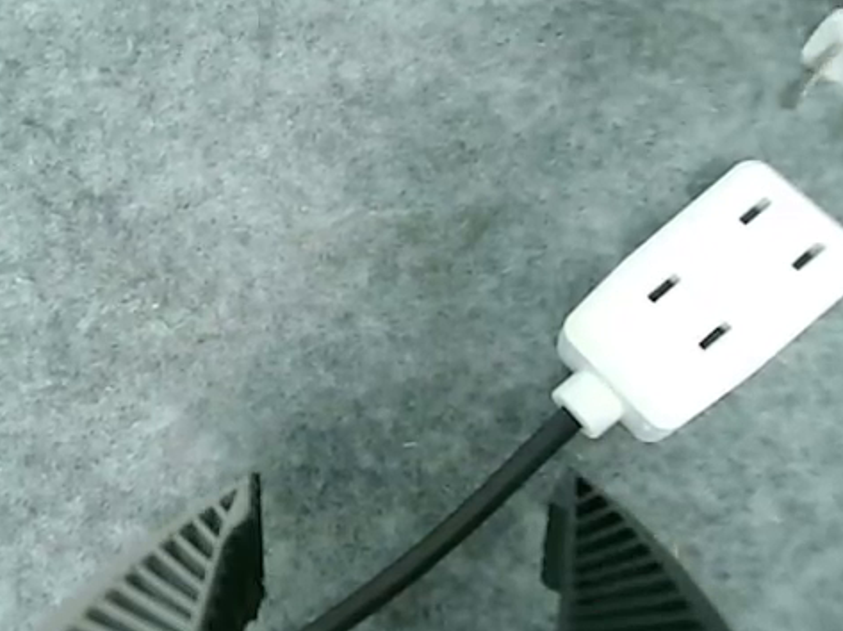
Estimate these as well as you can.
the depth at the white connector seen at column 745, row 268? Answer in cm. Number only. 14.5
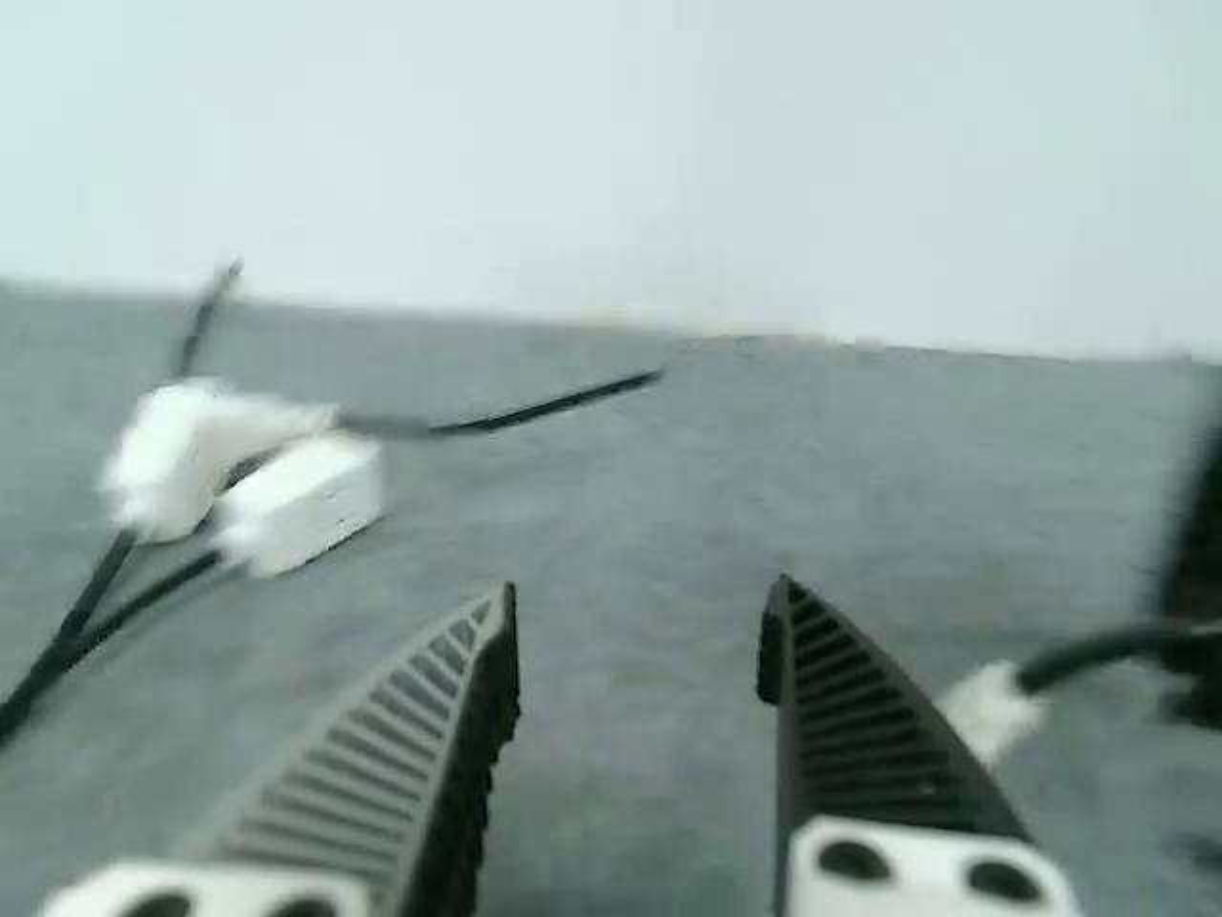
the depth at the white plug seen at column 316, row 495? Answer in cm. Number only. 28.1
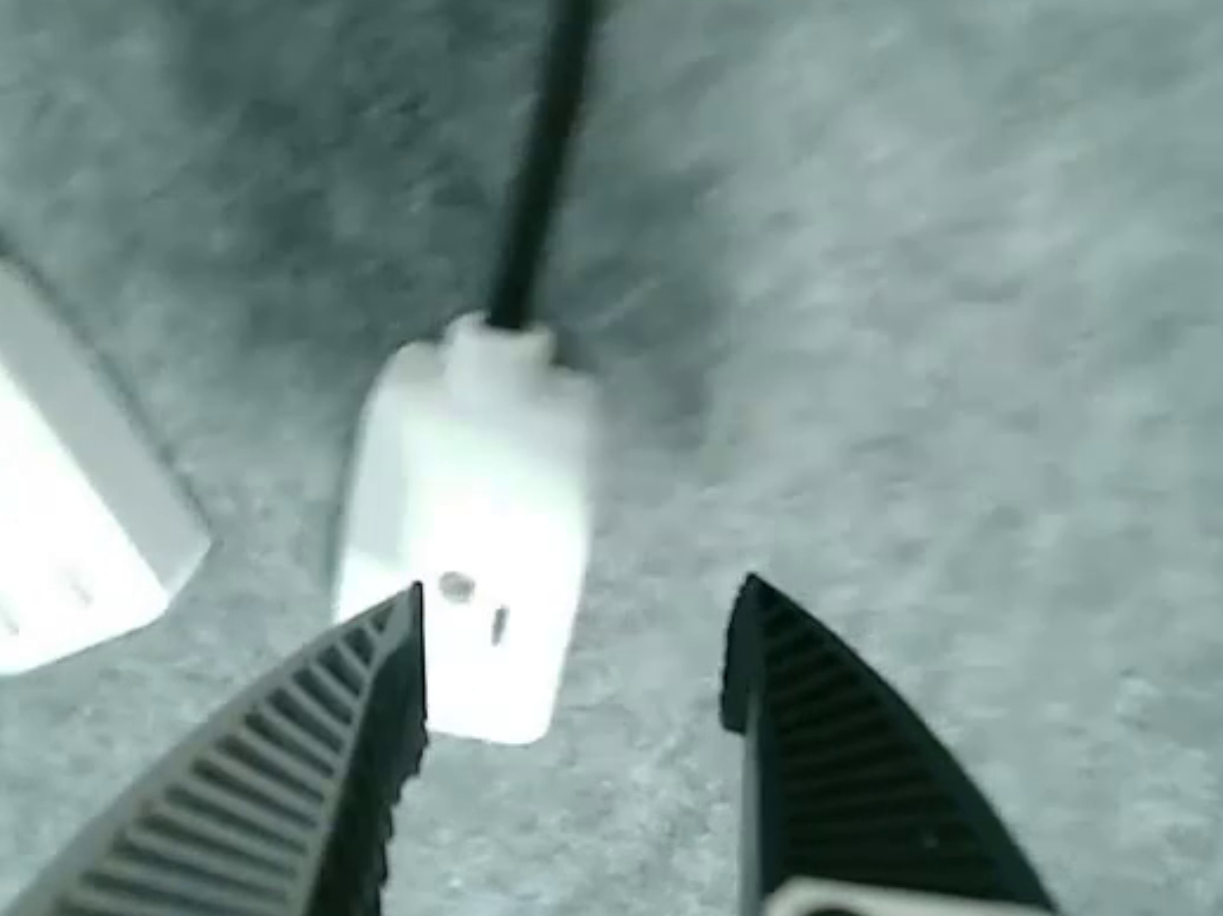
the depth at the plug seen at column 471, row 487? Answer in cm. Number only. 12.8
